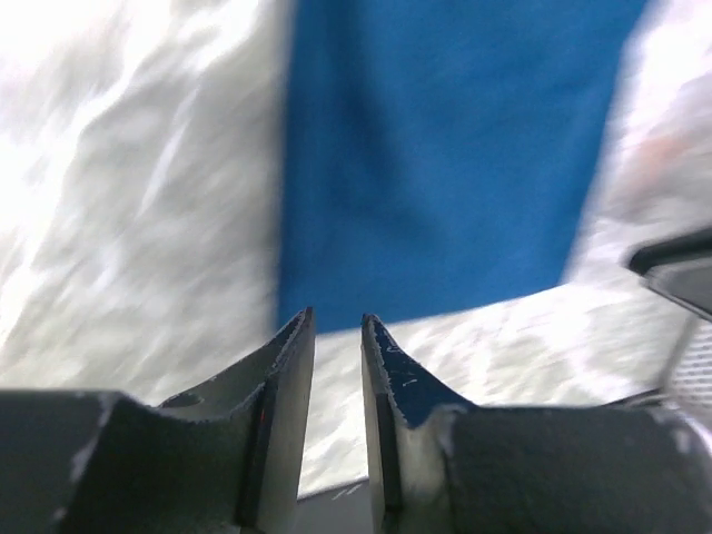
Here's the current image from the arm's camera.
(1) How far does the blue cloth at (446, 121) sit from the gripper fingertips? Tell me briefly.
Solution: About 11.3 cm straight-line.
